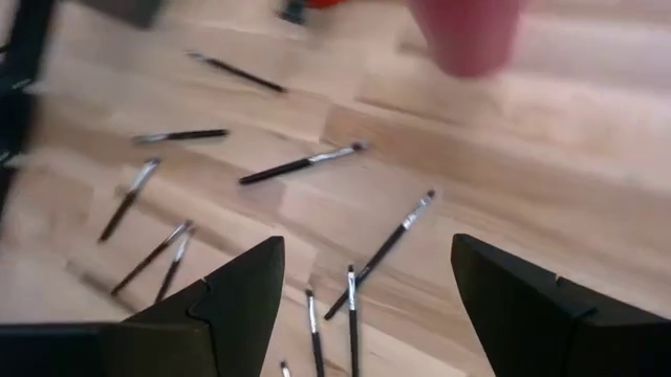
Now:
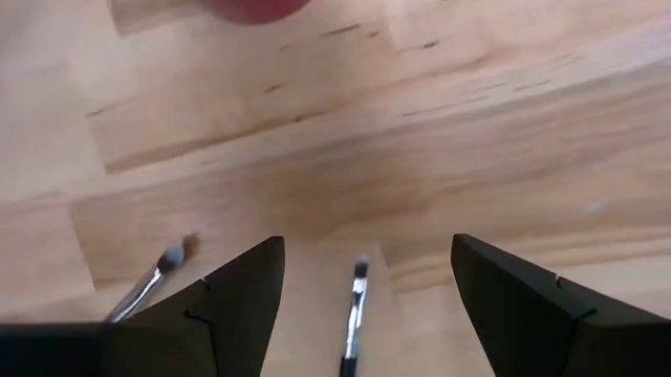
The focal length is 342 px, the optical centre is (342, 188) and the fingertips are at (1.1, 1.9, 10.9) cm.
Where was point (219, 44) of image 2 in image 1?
[429, 76]
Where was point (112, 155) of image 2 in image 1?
[360, 94]
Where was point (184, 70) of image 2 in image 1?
[409, 79]
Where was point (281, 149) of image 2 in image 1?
[430, 129]
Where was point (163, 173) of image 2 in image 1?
[376, 112]
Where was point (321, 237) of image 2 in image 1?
[426, 173]
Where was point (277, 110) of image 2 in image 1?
[438, 114]
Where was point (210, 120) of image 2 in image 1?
[407, 103]
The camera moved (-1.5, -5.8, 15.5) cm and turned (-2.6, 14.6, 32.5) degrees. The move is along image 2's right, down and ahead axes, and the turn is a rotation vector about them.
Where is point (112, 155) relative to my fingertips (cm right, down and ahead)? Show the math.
Match in image 1: (360, 94)
Lens distortion: small
With the camera's turn undone = (360, 94) rotated by (2.6, -14.6, -32.5) degrees = (215, 104)
Disparity in x = 215 - 112 = 103 px
Pixels from centre = 215 - 342 = -127 px
Depth = (focal length × move right - pixels from centre × move ahead) / disparity = (342 × (-1.5) - (-127) × 15.5) / 103 = (-513 - (-1968.5)) / 103 = 1455.5 / 103 = 14.1 cm
Right of the camera ≈ -9.6 cm
Down from the camera ≈ -1.4 cm
From the fingertips = (right, down, depth) - fingertips = (-9.6, -1.4, 14.1) - (1.1, 1.9, 10.9) = (-10.7, -3.3, 3.2) cm
Is that point where the fingertips would close? no
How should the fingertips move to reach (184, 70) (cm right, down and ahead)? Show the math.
Match in image 1: (409, 79)
Lens distortion: small
With the camera's turn undone = (409, 79) rotated by (2.6, -14.6, -32.5) degrees = (251, 67)
Disparity in x = 251 - 184 = 67 px
Pixels from centre = 251 - 342 = -91 px
Depth = (focal length × move right - pixels from centre × move ahead) / disparity = (342 × (-1.5) - (-91) × 15.5) / 67 = (-513 - (-1410.5)) / 67 = 897.5 / 67 = 13.4 cm
Right of the camera = (x - centre x) × depth / focal length = (184 - 342) × 13.4 / 342 = -6.2 cm
Down from the camera = (y - centre y) × depth / focal length = (70 - 188) × 13.4 / 342 = -4.6 cm
From the fingertips = (right, down, depth) - fingertips = (-6.2, -4.6, 13.4) - (1.1, 1.9, 10.9) = (-7.3, -6.5, 2.5) cm
Is that point where the fingertips would close? no
